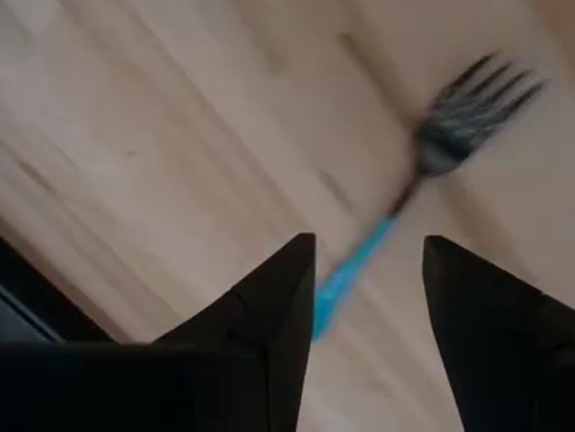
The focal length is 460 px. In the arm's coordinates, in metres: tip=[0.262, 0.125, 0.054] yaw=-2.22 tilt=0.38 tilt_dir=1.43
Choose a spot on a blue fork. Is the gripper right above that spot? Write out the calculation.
Blue fork: at (426, 168)
Spot straight below the gripper: (426, 145)
Offset right in the image ≈ 0.001 m
Offset up in the image ≈ -0.010 m
Image right, in the arm's axes = (cos(yaw), sin(yaw)) = (cos(-2.22), sin(-2.22)) = (-0.605, -0.797)
Image up, in the arm's axes = (-sin(yaw), cos(yaw)) = (0.797, -0.605)
Move = offset right * image right + offset up * image up = 0.001 * (-0.605, -0.797) + (-0.010) * (0.797, -0.605) = (-0.009, 0.005) m
New position = tip + move = (0.262, 0.125) + (-0.009, 0.005) = (0.253, 0.130) m
Distance to move = sqrt((-0.009)^2 + 0.005^2) = 0.010 m
Lined up (within 0.02 m)? 0.010 < 0.02, so yes
